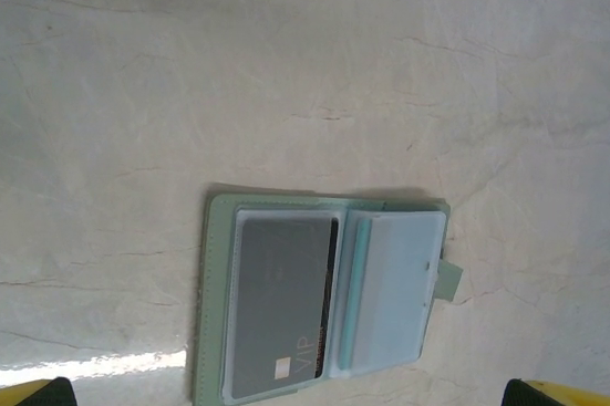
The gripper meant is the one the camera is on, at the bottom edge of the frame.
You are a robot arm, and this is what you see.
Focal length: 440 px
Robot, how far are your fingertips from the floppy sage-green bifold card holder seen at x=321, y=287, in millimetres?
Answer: Something like 128 millimetres.
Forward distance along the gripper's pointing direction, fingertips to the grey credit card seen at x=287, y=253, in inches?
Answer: Estimated 4 inches.
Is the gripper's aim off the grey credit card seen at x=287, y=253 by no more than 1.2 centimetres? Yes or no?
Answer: no
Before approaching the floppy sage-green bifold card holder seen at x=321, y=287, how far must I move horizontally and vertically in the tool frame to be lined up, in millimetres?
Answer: The gripper should go 18 millimetres to the right and 46 millimetres down.
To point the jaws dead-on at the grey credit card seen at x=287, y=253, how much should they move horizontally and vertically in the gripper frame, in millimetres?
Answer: Aligning the claw with the grey credit card seen at x=287, y=253 in gripper coordinates takes 1 millimetre to the right and 24 millimetres down.
